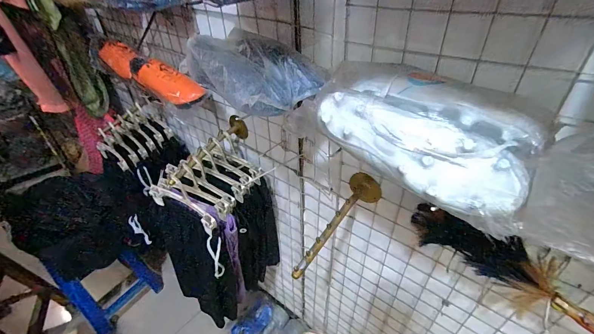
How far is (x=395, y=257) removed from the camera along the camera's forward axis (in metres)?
0.658

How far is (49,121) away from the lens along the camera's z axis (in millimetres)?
1978

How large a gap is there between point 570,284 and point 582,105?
0.982ft

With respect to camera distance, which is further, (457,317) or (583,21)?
(457,317)

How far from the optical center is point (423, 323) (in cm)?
71.2

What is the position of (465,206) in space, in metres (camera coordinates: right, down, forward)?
(0.166, 0.039, 0.271)

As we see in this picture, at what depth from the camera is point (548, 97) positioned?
33.0 cm

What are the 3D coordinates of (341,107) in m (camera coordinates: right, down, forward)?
(0.053, -0.072, 0.334)

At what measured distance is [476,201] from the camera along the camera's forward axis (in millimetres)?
267

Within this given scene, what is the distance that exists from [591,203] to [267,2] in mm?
544

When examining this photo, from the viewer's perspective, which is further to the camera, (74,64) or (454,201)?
(74,64)

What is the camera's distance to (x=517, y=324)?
20.94 inches

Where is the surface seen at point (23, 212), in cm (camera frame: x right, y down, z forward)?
(-114.5, 19.1, 115.6)

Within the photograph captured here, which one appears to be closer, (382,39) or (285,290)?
(382,39)

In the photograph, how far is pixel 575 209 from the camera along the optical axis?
0.760ft

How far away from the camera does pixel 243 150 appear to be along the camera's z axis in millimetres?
856

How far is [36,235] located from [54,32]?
85.0 cm

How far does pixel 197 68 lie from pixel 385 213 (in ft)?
1.545

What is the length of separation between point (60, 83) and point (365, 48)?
1.155 m

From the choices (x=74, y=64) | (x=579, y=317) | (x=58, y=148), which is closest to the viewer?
(x=579, y=317)

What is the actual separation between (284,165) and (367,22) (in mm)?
419

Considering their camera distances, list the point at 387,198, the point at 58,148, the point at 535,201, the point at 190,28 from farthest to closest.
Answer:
the point at 58,148
the point at 190,28
the point at 387,198
the point at 535,201

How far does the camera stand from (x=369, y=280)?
771mm
